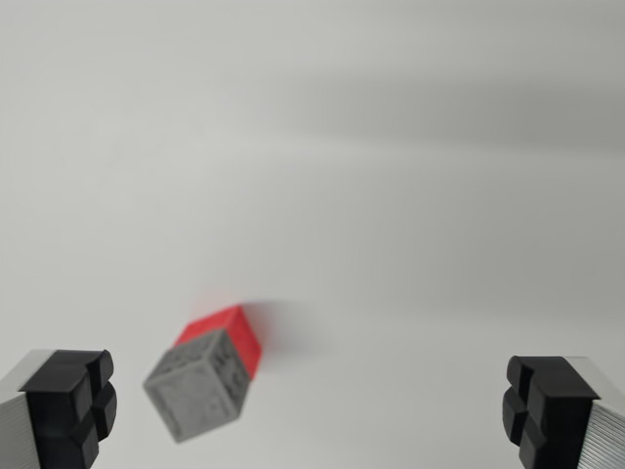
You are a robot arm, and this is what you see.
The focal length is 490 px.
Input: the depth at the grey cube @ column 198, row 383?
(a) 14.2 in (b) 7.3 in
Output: (a) 14.2 in
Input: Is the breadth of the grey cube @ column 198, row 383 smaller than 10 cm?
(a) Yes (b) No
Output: (a) Yes
